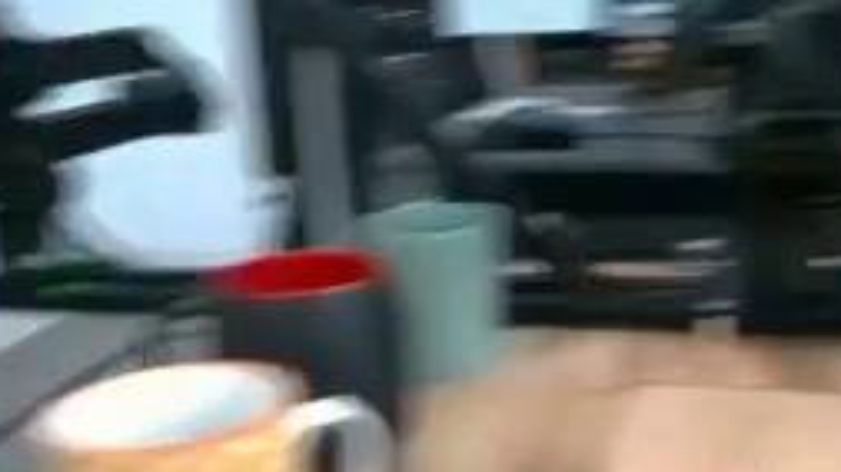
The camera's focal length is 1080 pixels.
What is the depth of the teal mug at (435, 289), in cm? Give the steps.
True size ≈ 12.0 cm
Edge pixels: (435, 201), (435, 380)
Apparent size = 380 − 201 = 179 px
Depth = focal length × true size / apparent size = 1080 × 12.0 / 179 = 72.4 cm
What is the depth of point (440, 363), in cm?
68.9
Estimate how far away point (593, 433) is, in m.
0.608
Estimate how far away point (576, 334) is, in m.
0.778
